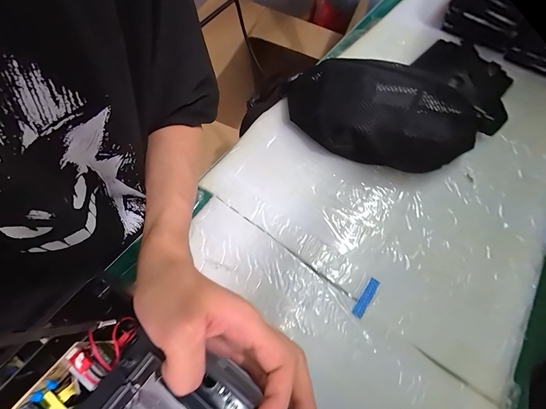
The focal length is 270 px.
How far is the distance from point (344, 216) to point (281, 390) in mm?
241

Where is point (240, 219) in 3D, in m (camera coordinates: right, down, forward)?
(-0.042, 0.020, 0.352)

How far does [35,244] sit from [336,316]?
30.1 cm

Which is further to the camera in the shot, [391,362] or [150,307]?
[391,362]

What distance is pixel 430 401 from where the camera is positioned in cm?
27.8

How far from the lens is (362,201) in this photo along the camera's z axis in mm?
372

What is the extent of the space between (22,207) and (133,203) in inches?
4.76

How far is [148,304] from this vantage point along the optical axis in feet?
0.54

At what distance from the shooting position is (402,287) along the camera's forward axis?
32.2cm

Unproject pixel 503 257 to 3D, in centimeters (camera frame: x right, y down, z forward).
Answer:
(29.5, 6.7, 34.9)

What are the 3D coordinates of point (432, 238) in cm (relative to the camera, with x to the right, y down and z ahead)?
(20.8, 4.4, 35.6)

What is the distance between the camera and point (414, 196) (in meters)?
0.38

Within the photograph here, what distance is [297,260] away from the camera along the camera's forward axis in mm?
332

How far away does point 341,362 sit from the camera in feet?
0.94

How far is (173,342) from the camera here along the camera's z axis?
151 millimetres

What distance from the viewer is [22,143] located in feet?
0.67

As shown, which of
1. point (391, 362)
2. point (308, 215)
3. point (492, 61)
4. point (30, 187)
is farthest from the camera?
point (492, 61)

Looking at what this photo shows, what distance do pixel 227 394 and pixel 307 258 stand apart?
0.568 ft

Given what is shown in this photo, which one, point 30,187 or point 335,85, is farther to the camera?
point 335,85

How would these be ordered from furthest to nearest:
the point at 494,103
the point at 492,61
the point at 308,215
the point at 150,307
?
the point at 492,61 > the point at 494,103 > the point at 308,215 > the point at 150,307

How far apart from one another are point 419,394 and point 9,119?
16.90 inches

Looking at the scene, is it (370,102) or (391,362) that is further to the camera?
(370,102)

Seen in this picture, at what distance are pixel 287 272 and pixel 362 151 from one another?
0.20 meters
